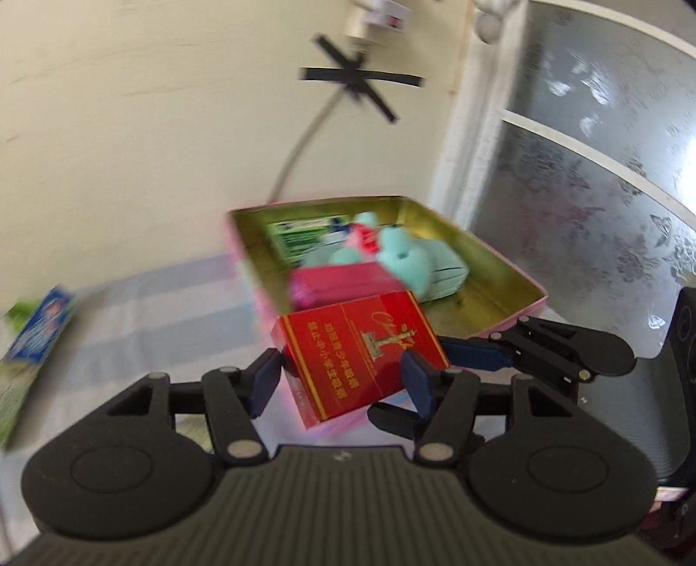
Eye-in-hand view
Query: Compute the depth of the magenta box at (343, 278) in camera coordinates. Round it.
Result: About 12 in from the camera.
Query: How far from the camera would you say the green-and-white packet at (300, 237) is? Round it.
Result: 17 in, roughly.
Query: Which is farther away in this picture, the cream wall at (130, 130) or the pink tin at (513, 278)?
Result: The pink tin sits farther back.
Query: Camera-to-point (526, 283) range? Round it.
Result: Depth: 14 in.
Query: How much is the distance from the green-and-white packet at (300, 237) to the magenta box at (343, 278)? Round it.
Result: My estimate is 6 in.
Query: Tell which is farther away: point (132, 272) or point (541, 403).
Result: It would be point (132, 272).
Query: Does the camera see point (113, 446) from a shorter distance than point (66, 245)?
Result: Yes
